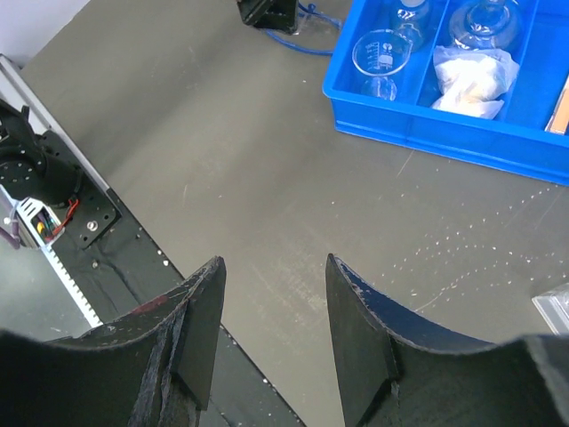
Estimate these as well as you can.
What forward distance along the approach axis separates the fingertips from the bin near (427,124), in cm? Just the number.
20.9

Would the gripper still be short of the white wad near (470,80) after advancing 20 centimeters in the direction it points? Yes or no?
Yes

Relative to the gripper, is the bin near (427,124) on the left? Yes or no?
No

What's the lateral misalignment of the white wad near (470,80) relative to the jaws, in cm? Just the number. Positive means right.
+19.5

